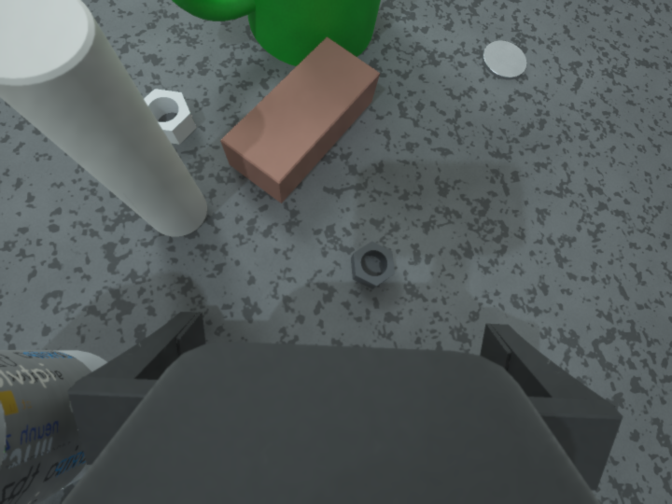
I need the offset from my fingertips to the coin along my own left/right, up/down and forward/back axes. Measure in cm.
8.4 centimeters right; 10.8 centimeters up; 9.8 centimeters forward
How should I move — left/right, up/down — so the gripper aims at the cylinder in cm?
5.1 centimeters left; 7.5 centimeters up
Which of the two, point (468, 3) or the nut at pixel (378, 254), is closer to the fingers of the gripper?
the nut at pixel (378, 254)
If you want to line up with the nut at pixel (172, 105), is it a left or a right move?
left
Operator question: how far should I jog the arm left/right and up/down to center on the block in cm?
1.8 centimeters left; 7.6 centimeters up
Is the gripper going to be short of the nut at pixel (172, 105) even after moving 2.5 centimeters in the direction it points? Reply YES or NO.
YES
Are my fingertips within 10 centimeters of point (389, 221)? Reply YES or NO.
YES
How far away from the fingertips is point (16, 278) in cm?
12.6 centimeters
